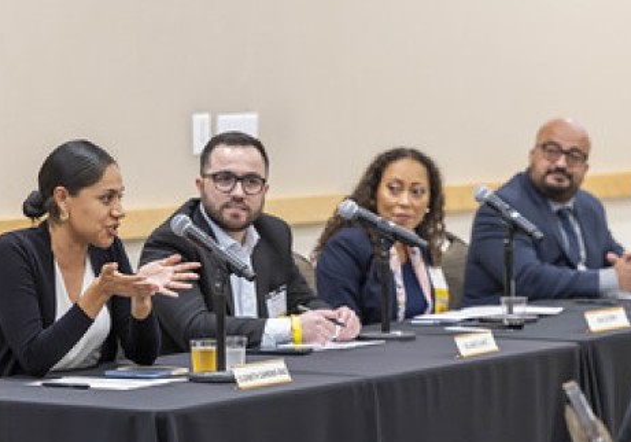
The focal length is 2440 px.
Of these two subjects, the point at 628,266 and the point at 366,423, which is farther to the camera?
the point at 628,266

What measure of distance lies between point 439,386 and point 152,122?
3.17 meters

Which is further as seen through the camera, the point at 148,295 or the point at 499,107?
the point at 499,107

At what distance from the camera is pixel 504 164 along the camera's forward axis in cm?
1086

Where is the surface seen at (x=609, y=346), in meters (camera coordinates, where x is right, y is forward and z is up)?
(0.80, 6.70, -0.34)

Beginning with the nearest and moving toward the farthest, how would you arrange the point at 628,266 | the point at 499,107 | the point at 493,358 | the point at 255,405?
the point at 255,405 → the point at 493,358 → the point at 628,266 → the point at 499,107

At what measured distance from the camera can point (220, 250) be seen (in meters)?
5.52

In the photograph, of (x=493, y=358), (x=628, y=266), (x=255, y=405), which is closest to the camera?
(x=255, y=405)

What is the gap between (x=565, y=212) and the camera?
875cm

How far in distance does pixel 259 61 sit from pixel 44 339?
3.81m

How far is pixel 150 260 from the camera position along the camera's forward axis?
21.7 ft

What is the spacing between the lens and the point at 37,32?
8309 mm

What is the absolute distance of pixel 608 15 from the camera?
11.5 meters

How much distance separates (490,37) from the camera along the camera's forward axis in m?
10.7

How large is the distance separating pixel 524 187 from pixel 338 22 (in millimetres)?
1424

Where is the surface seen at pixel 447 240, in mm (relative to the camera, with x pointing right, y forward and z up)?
(490, 9058, -74)

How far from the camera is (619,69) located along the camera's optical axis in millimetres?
11649

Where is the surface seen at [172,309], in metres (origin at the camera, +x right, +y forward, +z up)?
(-0.38, 6.47, -0.23)

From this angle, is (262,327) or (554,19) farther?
(554,19)

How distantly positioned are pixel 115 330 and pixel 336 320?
0.68 metres

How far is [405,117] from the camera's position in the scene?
33.5 ft

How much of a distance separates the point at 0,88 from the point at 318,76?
1868 millimetres

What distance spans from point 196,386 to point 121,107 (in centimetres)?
345
